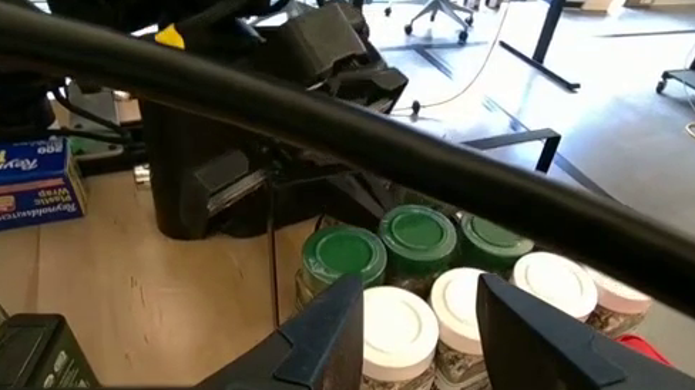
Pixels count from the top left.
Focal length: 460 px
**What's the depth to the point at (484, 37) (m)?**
Roughly 3.424 m.

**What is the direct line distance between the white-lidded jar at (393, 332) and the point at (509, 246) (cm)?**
Roughly 9.3 cm in a straight line.

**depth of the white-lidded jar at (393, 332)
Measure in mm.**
Approximately 204 mm.

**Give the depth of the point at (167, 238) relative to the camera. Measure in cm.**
Depth: 45.3 cm.

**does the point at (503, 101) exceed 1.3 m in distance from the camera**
yes

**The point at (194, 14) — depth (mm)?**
I'd estimate 287 mm.

